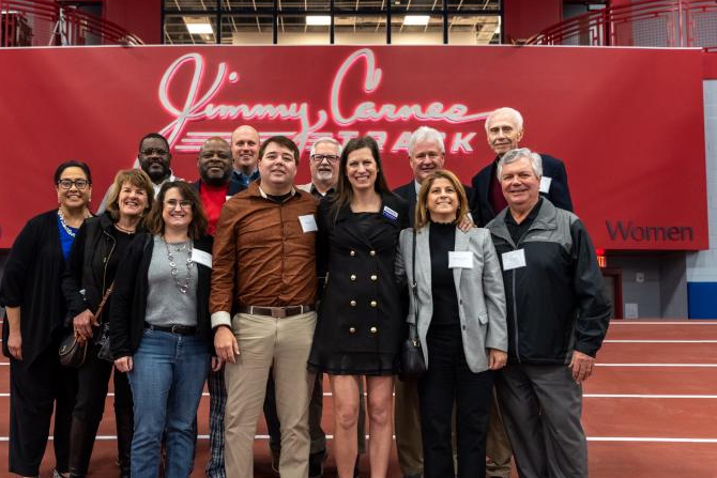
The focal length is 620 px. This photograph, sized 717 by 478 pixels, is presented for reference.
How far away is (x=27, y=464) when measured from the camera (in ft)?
10.9

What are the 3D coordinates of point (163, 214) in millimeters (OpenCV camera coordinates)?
(-996, -125, 3089)

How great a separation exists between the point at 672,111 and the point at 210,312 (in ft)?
30.3

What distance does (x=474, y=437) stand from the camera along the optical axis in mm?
3013

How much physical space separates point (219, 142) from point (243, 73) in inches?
257

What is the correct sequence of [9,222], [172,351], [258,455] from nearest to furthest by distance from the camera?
[172,351], [258,455], [9,222]

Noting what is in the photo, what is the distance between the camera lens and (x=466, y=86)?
10.0m

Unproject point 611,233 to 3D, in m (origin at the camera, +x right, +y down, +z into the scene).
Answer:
(3.90, -0.07, 9.90)

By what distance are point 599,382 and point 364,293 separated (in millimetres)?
3833

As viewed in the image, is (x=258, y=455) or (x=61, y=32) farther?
(x=61, y=32)

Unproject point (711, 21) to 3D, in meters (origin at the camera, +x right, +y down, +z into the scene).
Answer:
(6.78, -4.18, 12.63)

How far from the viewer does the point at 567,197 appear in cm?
361

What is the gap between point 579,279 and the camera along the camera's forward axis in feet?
10.1

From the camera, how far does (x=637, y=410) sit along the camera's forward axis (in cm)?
514

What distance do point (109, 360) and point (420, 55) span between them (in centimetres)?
814

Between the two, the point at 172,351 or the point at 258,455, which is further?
the point at 258,455

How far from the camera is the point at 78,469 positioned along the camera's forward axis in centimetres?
312

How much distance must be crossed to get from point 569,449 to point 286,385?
1422mm

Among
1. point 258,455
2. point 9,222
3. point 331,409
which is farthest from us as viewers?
point 9,222

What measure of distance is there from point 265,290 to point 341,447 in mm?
874

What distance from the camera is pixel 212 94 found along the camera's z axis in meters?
9.74

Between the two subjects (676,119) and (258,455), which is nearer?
(258,455)

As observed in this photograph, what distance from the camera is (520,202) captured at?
10.4ft
